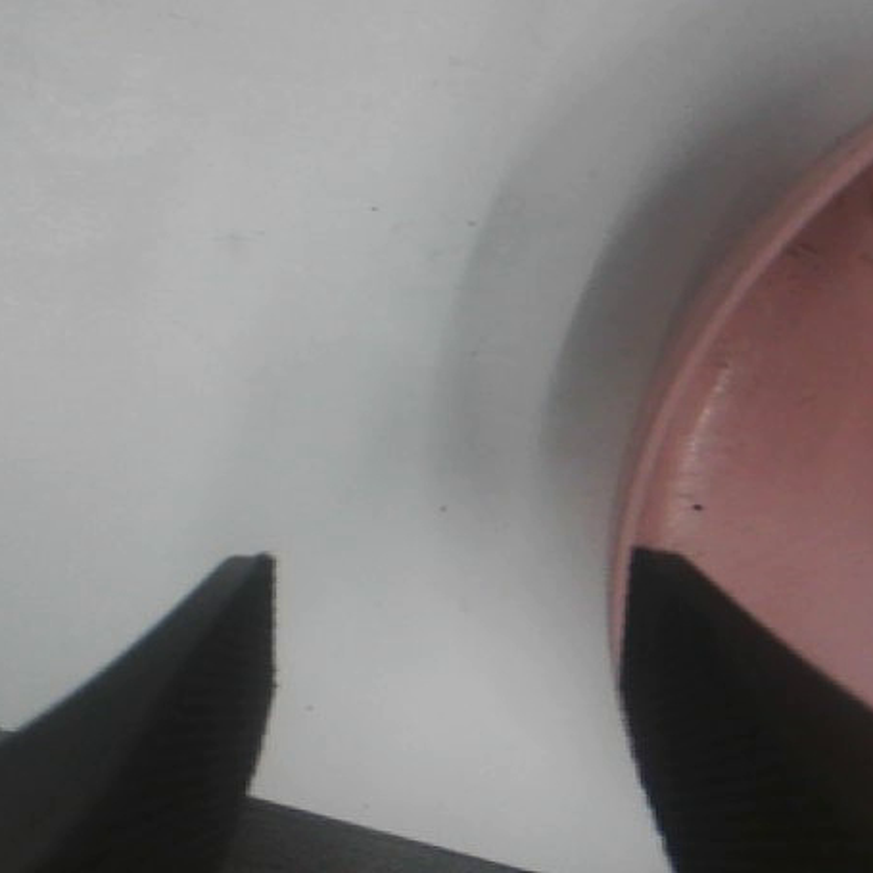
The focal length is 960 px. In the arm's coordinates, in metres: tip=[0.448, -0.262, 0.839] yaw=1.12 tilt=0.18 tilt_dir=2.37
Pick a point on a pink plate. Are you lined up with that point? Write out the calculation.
Pink plate: pixel (808, 465)
Where the gripper would land: (424, 484)
Error right in the picture ~ 0.074 m
Error up in the picture ~ 0.003 m
Picture right, in the arm's axes = (cos(yaw), sin(yaw)) = (cos(1.12), sin(1.12)) = (0.436, 0.900)
Picture up, in the arm's axes = (-sin(yaw), cos(yaw)) = (-0.900, 0.436)
Move = error right * picture right + error up * picture up = 0.074 * (0.436, 0.900) + 0.003 * (-0.900, 0.436) = (0.030, 0.068) m
New position = tip + move = (0.448, -0.262) + (0.030, 0.068) = (0.478, -0.194) m
Distance to move = sqrt(0.030**2 + 0.068**2) = 0.074 m
Lined up (within 0.02 m)? 0.074 >= 0.02, so no
